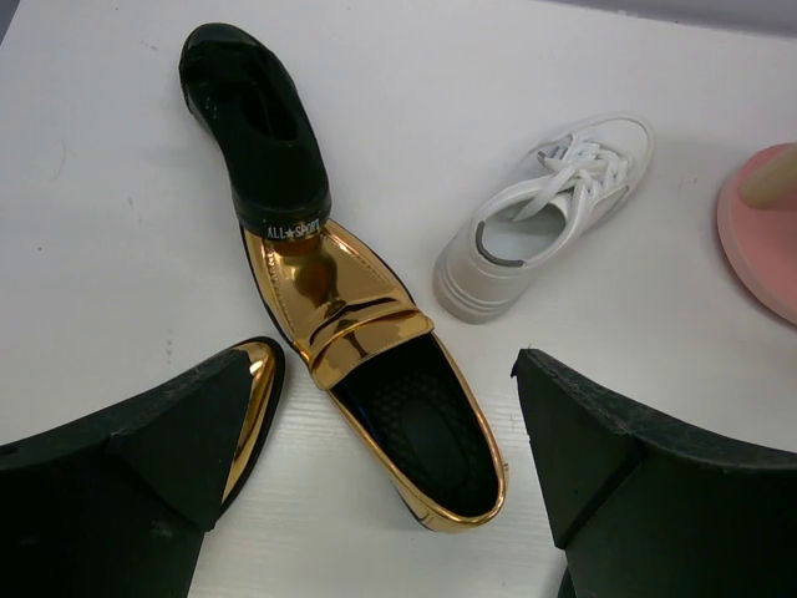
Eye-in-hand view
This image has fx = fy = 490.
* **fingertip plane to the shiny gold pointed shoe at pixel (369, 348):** 3.3 inches
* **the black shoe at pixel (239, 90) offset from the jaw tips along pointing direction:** 9.2 inches
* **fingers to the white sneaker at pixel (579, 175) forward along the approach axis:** 8.2 inches
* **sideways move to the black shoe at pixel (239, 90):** left 4.0 inches
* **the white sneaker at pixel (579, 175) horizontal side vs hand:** right
